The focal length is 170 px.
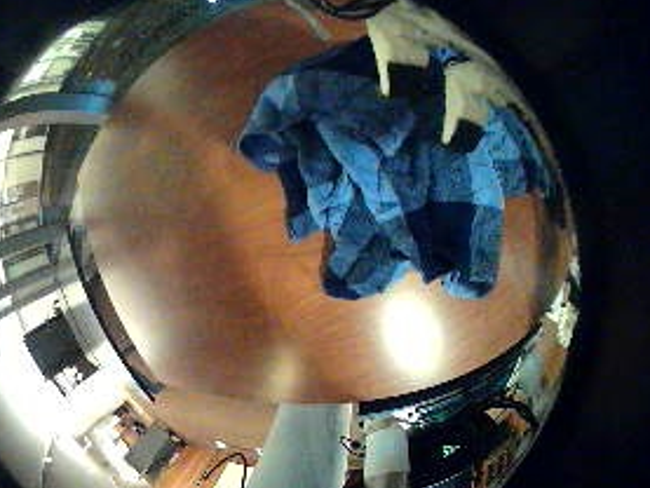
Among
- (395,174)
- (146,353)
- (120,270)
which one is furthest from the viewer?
(146,353)

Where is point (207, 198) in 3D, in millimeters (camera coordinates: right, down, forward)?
(-116, -53, 154)

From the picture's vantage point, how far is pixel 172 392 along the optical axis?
1.21 m

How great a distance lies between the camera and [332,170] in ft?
0.46

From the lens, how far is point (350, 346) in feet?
0.58

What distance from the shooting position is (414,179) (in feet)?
0.38

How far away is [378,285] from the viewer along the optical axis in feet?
0.45

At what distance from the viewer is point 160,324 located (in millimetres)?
183

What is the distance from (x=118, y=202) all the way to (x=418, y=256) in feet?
1.28

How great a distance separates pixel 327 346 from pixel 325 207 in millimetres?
144

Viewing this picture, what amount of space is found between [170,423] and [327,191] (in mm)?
4326

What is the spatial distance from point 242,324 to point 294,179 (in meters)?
0.17

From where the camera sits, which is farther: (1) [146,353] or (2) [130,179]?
(1) [146,353]

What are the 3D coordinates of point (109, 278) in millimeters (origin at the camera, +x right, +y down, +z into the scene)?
(-426, 49, 172)

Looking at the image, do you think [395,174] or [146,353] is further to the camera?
[146,353]

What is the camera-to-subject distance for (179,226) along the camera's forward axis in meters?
0.16

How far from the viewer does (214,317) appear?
17.6 cm

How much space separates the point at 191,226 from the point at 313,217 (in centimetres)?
13.6

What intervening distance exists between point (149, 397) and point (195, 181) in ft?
2.82

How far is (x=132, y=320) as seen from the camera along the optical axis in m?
0.18

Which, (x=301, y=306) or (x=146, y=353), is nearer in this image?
(x=301, y=306)

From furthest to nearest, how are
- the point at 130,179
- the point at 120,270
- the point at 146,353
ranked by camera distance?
the point at 146,353 > the point at 120,270 > the point at 130,179

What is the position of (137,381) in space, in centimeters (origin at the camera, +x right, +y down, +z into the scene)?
(-66.8, 51.1, 26.5)
